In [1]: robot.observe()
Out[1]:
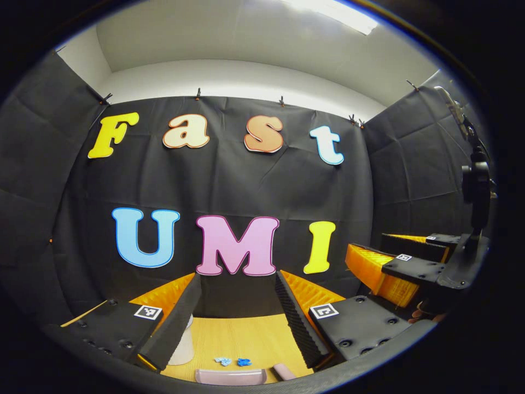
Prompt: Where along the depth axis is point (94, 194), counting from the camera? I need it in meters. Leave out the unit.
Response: 0.547

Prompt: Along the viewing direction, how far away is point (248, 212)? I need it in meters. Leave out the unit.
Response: 0.717

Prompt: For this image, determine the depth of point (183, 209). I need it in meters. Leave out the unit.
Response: 0.649

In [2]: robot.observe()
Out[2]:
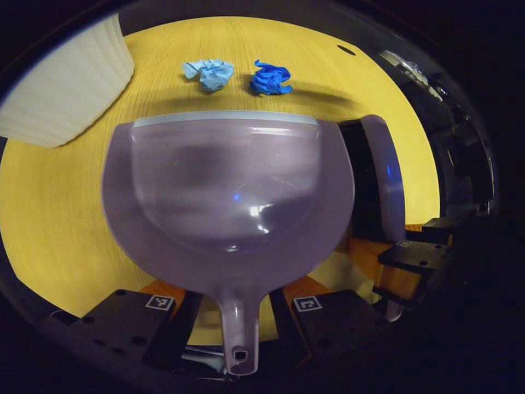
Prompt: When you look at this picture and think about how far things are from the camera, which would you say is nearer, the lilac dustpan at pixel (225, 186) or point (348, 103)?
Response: lilac dustpan at pixel (225, 186)

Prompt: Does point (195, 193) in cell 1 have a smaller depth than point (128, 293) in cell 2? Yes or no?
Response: No

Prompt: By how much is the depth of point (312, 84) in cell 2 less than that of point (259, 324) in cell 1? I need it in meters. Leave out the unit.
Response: 0.412

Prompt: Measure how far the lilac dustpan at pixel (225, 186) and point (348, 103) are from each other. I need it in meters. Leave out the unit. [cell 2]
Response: 0.228

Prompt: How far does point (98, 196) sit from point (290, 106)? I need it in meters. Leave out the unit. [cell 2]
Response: 0.242

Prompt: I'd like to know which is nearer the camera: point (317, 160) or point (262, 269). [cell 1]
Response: point (262, 269)

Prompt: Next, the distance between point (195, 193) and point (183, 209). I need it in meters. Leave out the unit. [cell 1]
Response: 0.092

